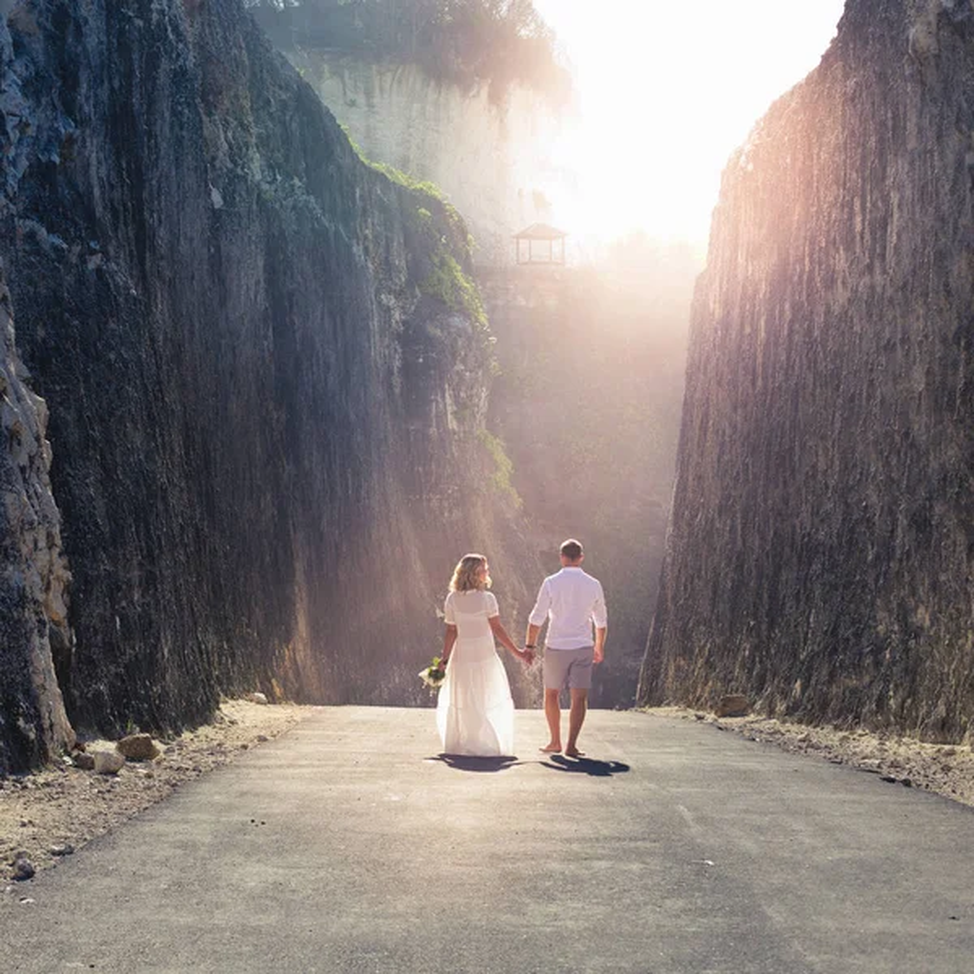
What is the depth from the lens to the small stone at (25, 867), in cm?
686.7
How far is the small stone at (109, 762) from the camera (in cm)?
1018.0
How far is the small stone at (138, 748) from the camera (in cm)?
1125.0
